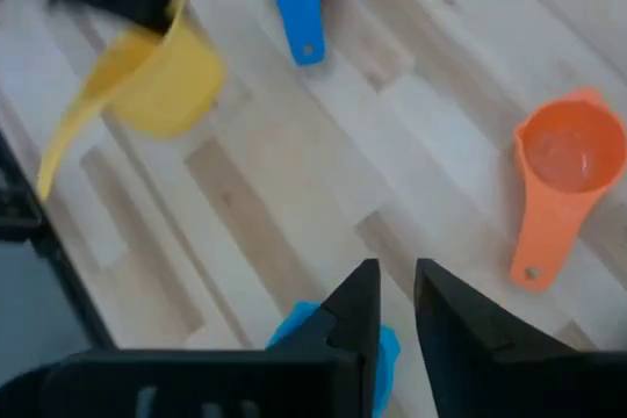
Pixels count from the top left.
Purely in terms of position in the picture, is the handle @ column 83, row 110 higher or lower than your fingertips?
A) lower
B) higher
B)
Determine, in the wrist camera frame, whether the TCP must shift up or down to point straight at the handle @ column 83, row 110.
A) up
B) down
A)
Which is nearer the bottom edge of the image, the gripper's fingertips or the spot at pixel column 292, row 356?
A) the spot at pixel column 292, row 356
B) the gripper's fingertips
A)
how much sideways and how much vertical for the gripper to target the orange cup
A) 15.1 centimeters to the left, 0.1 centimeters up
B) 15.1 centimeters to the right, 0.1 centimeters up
B)
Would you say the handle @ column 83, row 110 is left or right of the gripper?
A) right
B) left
B)
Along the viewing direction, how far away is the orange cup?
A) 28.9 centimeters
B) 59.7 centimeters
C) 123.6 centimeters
A)
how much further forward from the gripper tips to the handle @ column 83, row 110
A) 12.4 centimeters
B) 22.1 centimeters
A)
